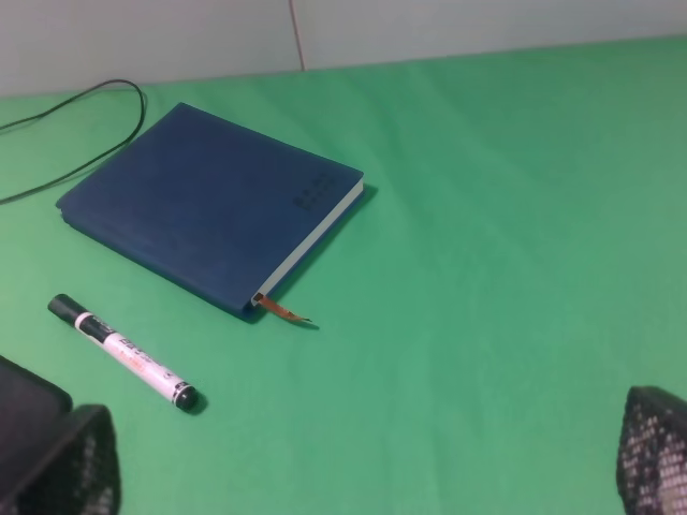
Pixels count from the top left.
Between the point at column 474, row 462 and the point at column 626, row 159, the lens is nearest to the point at column 474, row 462.
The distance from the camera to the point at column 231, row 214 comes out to fifty-one centimetres.
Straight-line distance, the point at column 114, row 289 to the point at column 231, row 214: ten centimetres.
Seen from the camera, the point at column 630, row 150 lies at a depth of fifty-three centimetres.
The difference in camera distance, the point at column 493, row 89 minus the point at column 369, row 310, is sixteen centimetres.
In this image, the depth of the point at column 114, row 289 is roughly forty-nine centimetres.
